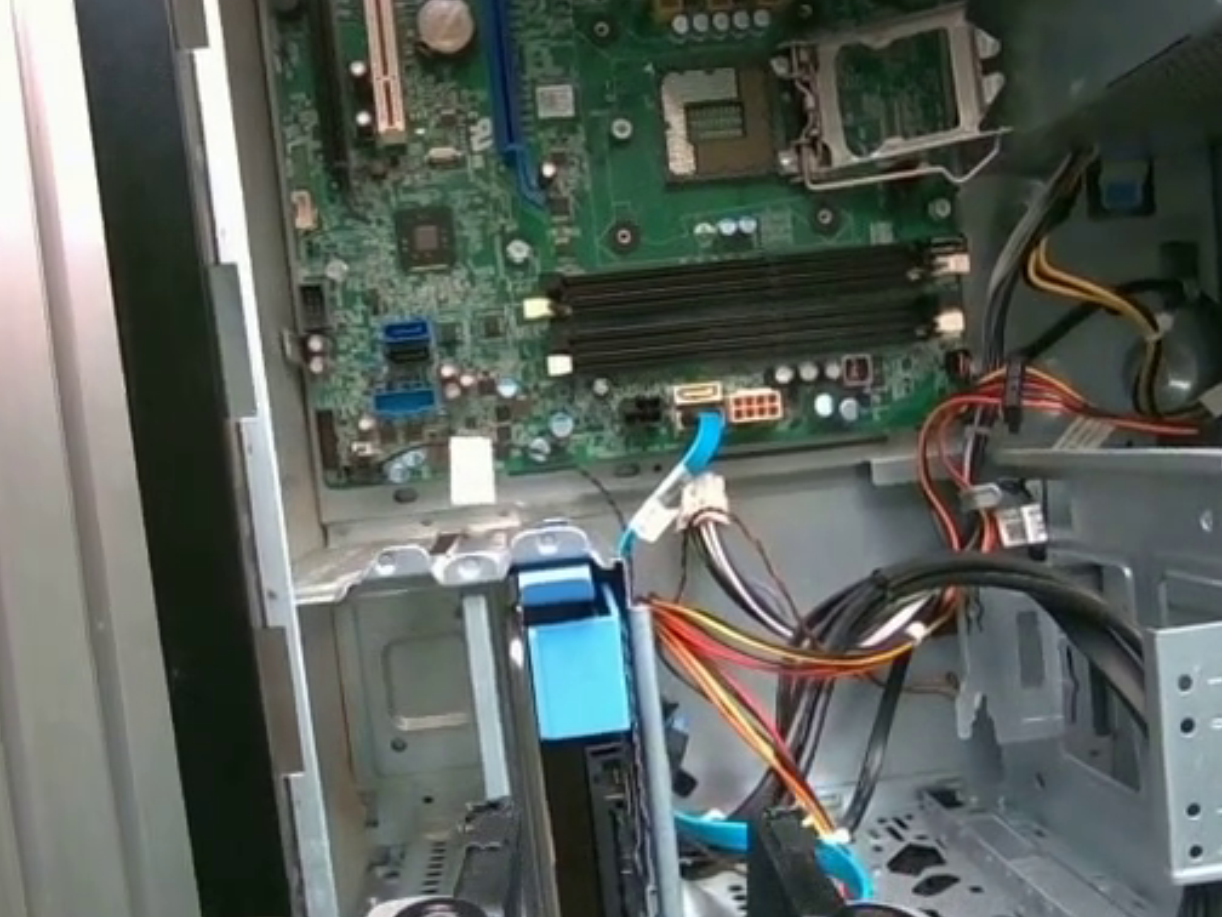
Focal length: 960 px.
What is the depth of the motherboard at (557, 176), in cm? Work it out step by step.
Actual size ~ 24.6 cm
Endpoints: (288, 199), (984, 142)
Apparent size = sqrt((984 - 288)**2 + (199 - 142)**2) = 698 px
Depth = focal length * actual size / apparent size = 960 * 24.6 / 698 = 33.8 cm
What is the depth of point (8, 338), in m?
0.362
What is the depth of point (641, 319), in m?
0.349
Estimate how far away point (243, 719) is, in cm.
19.7
